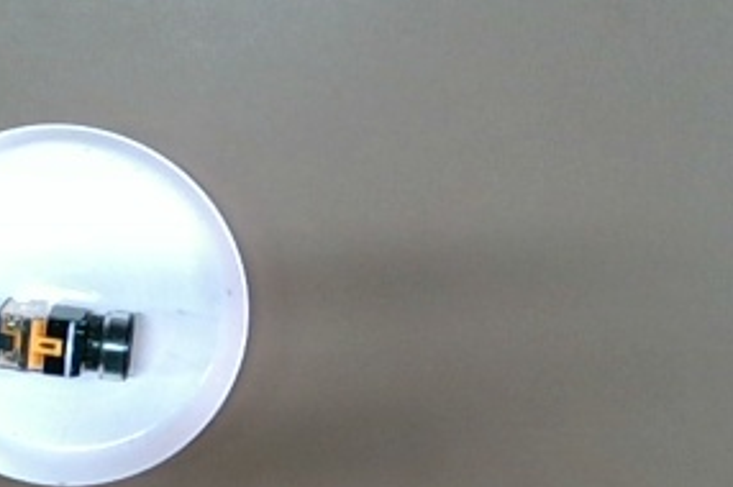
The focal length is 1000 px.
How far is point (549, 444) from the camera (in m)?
0.547
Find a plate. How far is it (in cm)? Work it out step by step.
Position in the image: (70, 216)
Opposite edges: (61, 126), (61, 485)
Apparent size = 485 - 126 = 359 px
Real size: about 18.4 cm
Distance = focal length * real size / apparent size = 1000 * 18.4 / 359 = 51.3 cm
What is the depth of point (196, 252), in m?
0.504
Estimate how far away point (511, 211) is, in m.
0.514
